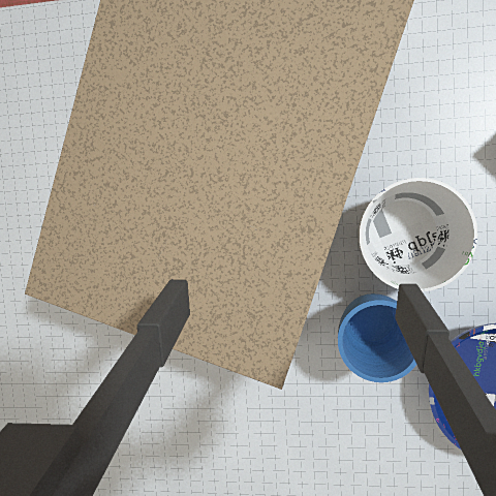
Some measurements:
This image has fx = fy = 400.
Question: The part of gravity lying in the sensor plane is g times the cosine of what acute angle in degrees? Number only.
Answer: 77

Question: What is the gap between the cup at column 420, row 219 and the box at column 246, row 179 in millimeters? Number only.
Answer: 13

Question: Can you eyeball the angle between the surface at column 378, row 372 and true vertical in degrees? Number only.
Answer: 2

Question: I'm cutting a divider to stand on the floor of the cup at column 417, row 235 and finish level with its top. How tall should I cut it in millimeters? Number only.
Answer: 48

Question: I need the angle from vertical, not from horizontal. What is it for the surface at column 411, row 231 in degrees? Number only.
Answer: 90

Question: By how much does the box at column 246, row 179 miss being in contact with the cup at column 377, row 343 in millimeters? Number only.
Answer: 22

